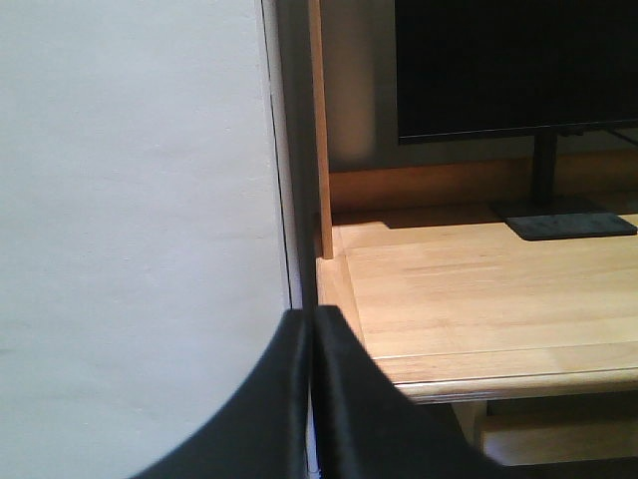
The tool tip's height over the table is 9.6 inches.
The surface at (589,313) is 0.0 inches above the table.
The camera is 12.3 inches above the table.
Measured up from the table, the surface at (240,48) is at 12.2 inches.
